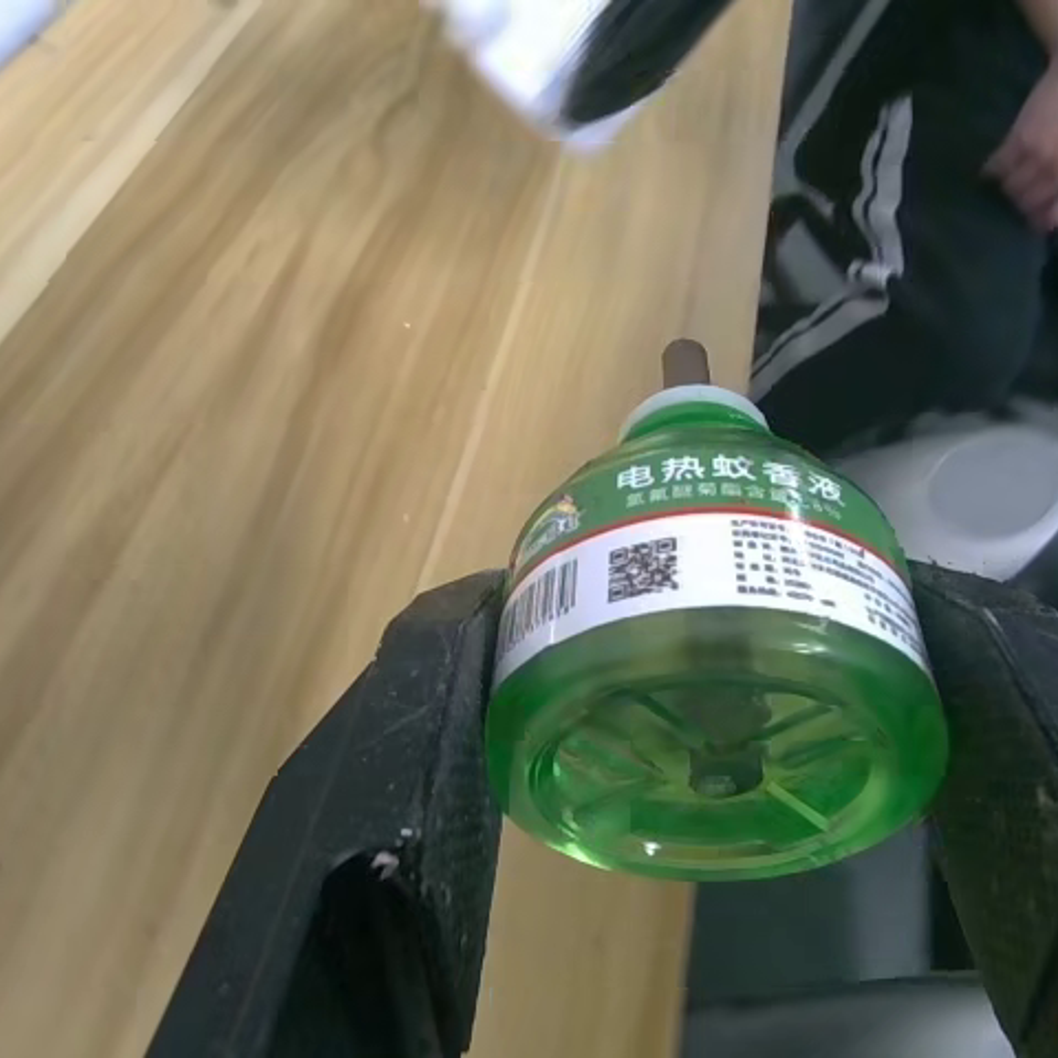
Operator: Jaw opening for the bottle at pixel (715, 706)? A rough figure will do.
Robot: roughly 5 centimeters
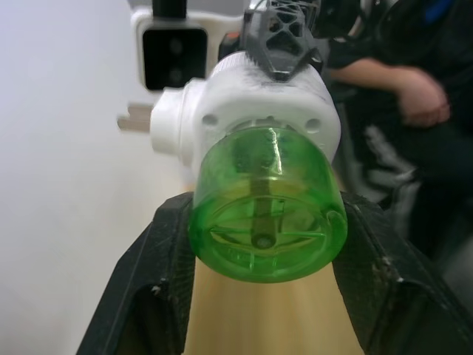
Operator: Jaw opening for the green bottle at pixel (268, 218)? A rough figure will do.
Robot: roughly 4 centimeters
